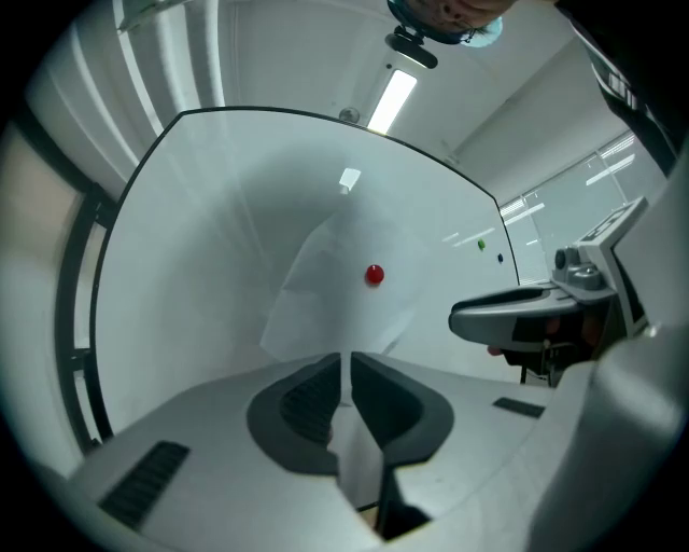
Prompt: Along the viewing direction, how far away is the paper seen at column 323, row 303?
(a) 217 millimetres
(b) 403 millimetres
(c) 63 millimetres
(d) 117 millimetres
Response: a

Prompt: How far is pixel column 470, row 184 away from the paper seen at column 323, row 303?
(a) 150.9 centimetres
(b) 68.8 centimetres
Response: b

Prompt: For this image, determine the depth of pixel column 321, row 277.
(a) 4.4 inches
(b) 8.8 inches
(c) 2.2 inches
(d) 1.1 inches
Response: b

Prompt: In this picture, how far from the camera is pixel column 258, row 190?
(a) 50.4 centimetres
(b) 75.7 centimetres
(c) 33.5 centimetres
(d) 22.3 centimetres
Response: d

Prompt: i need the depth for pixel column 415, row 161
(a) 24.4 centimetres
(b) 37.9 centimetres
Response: b

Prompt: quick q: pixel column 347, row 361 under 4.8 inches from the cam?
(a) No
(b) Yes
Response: a

